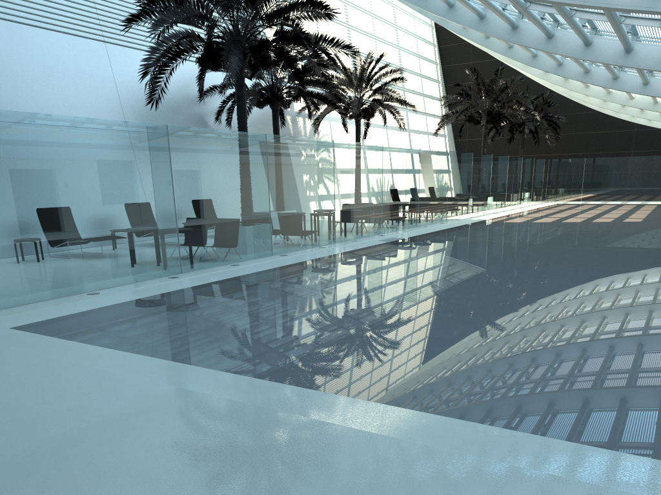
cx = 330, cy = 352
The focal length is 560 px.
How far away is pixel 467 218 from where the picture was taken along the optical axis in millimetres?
23817

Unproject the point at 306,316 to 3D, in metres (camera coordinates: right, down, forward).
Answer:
(-0.32, -0.47, 7.34)

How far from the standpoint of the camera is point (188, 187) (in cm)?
1056

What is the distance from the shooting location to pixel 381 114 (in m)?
22.6

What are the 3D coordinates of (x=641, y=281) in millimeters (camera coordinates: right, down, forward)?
(5069, -1142, 9160)

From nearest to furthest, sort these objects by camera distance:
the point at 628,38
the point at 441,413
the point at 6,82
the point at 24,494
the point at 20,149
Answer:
the point at 24,494 < the point at 441,413 < the point at 20,149 < the point at 628,38 < the point at 6,82

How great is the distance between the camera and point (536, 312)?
23.9ft

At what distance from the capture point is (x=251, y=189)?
39.7ft

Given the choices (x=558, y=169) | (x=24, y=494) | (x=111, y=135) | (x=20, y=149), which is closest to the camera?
(x=24, y=494)

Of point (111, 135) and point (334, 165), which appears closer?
point (111, 135)

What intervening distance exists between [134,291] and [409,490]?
728 cm

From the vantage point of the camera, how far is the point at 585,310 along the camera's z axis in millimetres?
7287

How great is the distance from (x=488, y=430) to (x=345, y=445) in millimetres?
1036

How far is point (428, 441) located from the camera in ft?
12.2

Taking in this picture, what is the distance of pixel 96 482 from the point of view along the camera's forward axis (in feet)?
10.7

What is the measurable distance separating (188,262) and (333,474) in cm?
838

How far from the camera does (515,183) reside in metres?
30.1

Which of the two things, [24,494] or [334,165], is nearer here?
[24,494]

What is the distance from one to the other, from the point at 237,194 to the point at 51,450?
29.4 feet

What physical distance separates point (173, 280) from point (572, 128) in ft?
114

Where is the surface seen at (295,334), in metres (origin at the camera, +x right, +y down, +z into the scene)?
(-0.40, -0.20, 6.46)

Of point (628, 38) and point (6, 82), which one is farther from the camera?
point (6, 82)

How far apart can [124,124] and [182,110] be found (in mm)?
10736
